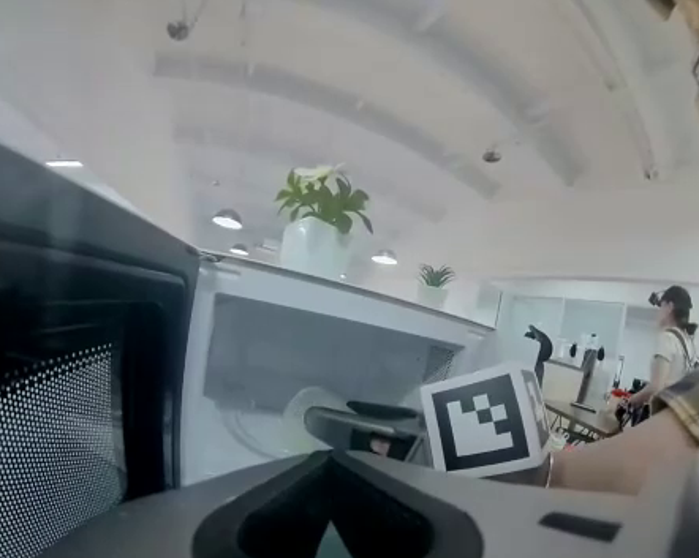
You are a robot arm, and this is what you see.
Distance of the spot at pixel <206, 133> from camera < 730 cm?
Yes

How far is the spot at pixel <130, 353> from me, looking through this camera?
9.9 cm or so.

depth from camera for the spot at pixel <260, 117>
It's about 312.1 cm away.

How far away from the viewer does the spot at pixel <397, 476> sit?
Close to 6.6 cm.

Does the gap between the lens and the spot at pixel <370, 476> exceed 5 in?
No

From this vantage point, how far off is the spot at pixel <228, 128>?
Looks like 323.3 cm.

